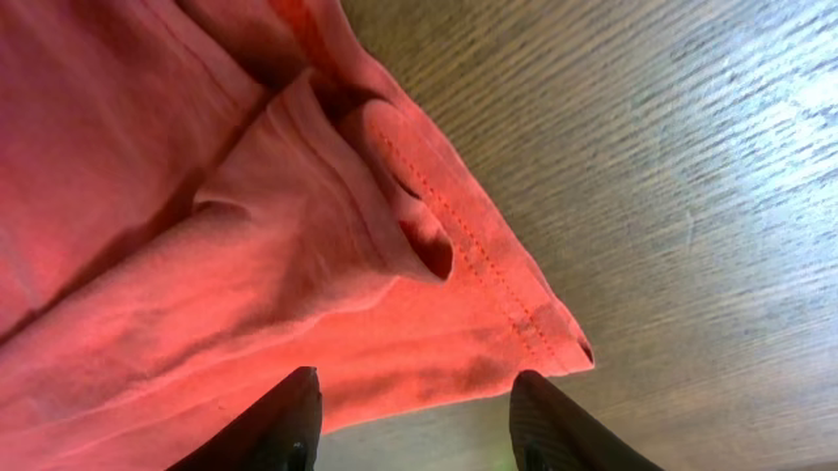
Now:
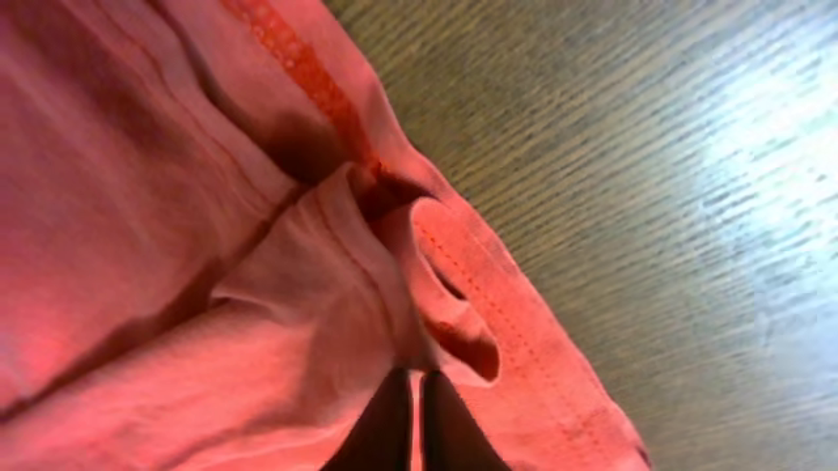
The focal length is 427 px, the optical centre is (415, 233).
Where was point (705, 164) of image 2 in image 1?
[631, 66]
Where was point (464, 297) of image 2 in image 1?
[419, 197]
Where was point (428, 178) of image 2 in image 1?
[382, 83]
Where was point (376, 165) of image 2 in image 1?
[334, 70]
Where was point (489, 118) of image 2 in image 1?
[434, 23]
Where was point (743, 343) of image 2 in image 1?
[671, 243]
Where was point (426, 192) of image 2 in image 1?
[380, 96]
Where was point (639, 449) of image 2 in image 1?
[581, 343]
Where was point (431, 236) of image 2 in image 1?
[387, 138]
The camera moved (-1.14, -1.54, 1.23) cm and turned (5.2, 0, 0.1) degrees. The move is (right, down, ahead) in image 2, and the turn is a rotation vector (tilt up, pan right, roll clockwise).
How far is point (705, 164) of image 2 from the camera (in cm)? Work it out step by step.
Same point in image 1: (631, 66)
Lens distortion: small
Without the rotation = (631, 66) rotated by (-5.2, 0, -0.1) degrees = (624, 109)
Disparity in x = 624 - 705 = -81 px
Pixels from centre = 624 - 415 = 209 px
Depth = (focal length * move right - pixels from centre * move ahead) / disparity = (427 * (-1.14) - 209 * 1.23) / (-81) = (-486.78 - 257.07) / (-81) = -743.85 / (-81) = 9.2 cm
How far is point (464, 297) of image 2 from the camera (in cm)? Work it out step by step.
Same point in image 1: (419, 197)
Lens distortion: small
Without the rotation = (419, 197) rotated by (-5.2, 0, -0.1) degrees = (419, 236)
Disparity in y = 236 - 297 = -61 px
Pixels from centre = 236 - 233 = 3 px
Depth = (focal length * move down - pixels from centre * move ahead) / disparity = (427 * (-1.54) - 3 * 1.23) / (-61) = (-657.58 - 3.69) / (-61) = -661.27 / (-61) = 10.8 cm
